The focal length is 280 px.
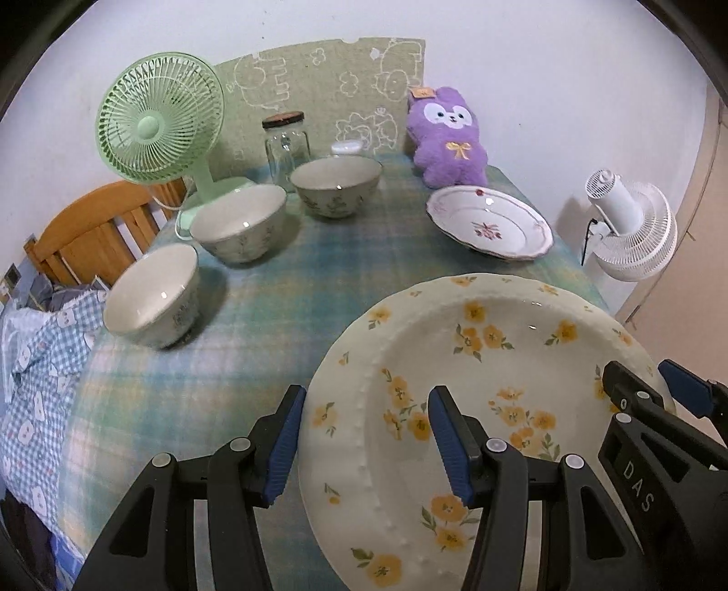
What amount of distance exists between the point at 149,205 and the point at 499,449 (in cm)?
82.9

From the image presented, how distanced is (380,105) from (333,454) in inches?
22.85

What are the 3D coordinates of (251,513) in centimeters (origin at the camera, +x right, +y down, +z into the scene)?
(-2.8, 4.8, 5.2)

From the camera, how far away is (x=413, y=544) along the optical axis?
0.072 m

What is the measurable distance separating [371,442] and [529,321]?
120 mm

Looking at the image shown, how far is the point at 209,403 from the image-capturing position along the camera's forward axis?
8.40 inches

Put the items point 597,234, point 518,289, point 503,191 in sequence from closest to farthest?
point 518,289
point 503,191
point 597,234

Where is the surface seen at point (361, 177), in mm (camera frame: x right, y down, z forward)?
(-8, -201, 368)

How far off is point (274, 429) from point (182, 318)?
0.644 feet

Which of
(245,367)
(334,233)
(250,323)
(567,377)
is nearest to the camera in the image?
(567,377)

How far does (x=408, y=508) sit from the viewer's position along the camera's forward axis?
90 millimetres

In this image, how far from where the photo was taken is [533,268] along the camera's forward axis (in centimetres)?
30.3

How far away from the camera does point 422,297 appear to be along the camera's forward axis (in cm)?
15.7

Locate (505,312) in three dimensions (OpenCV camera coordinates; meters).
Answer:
(0.085, -0.003, 0.156)

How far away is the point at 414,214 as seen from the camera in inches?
14.96

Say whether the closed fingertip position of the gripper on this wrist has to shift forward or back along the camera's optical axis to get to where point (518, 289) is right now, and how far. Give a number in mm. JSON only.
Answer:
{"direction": "forward", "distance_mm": 29}

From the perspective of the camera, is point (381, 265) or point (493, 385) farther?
point (381, 265)

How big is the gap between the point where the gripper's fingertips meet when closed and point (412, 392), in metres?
0.024

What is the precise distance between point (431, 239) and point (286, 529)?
1.128ft

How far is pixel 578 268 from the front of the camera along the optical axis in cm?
30.4

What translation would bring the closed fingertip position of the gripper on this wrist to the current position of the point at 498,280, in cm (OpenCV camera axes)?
(8.5, -5.9, 3.6)

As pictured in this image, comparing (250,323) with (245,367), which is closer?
(245,367)

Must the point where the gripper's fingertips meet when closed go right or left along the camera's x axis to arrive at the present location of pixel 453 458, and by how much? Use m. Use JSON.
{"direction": "right", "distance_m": 0.028}

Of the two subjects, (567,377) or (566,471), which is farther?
(567,377)

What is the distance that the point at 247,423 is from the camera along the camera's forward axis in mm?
203

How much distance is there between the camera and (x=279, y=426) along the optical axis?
0.086 metres

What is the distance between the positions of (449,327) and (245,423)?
175 mm
